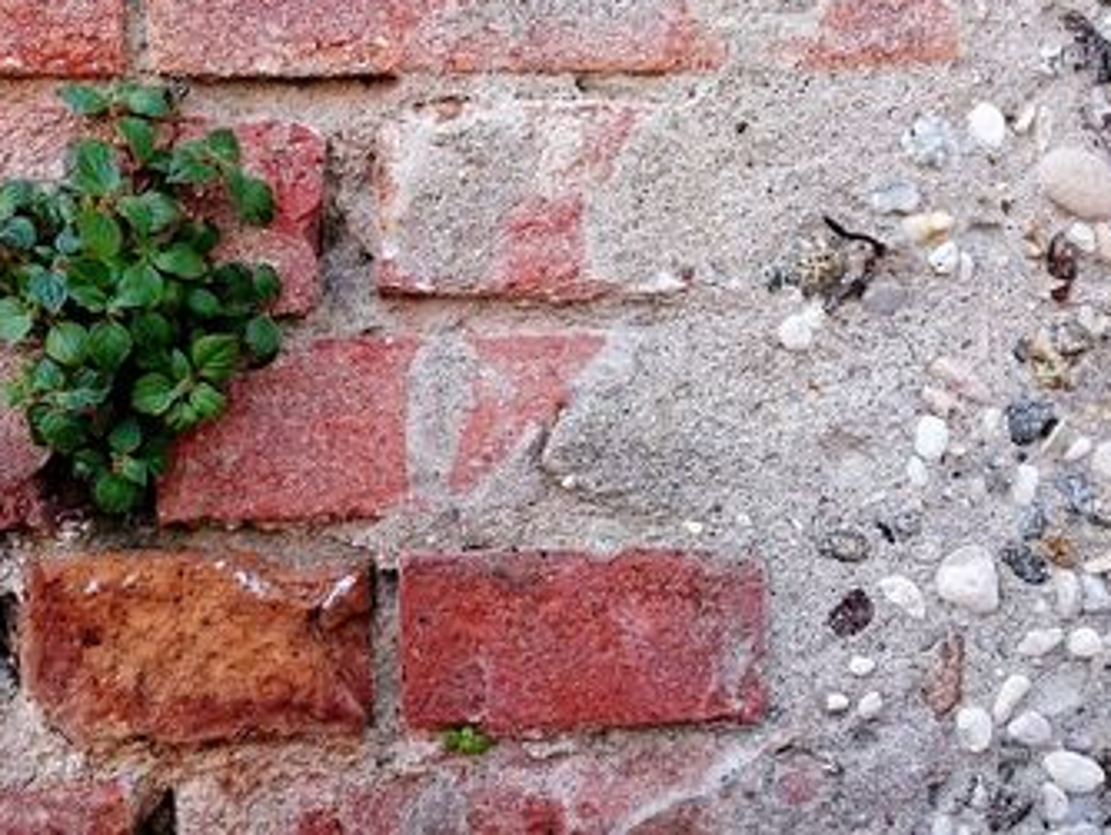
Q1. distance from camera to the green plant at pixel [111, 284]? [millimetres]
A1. 786 mm

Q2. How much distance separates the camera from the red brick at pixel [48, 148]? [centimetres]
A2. 81.5 cm

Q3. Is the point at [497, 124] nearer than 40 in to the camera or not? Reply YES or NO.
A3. YES

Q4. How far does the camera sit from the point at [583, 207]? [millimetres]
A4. 831 mm

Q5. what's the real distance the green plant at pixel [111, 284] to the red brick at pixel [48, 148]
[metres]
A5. 0.059 m

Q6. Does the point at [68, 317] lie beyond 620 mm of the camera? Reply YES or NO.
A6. YES

